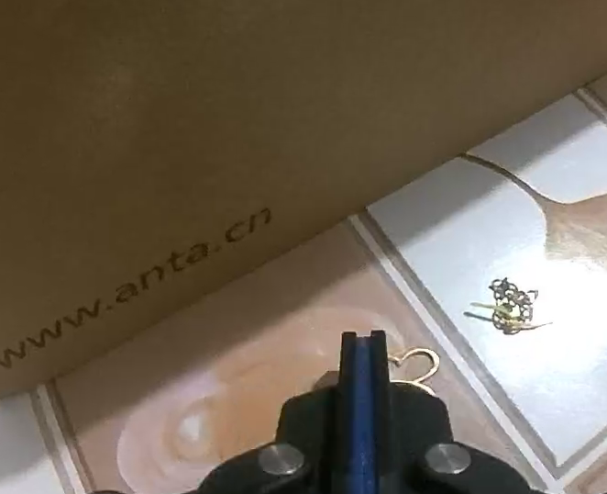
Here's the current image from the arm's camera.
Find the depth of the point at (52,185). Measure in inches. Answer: Approx. 3.4 in.
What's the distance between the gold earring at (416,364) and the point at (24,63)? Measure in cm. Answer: Approx. 10.6 cm.
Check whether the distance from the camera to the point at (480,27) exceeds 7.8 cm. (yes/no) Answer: Yes.
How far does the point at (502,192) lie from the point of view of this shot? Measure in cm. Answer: Approx. 15.6 cm.
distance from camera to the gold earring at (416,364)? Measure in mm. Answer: Approx. 132 mm.
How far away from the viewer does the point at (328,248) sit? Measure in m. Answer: Approx. 0.150 m.
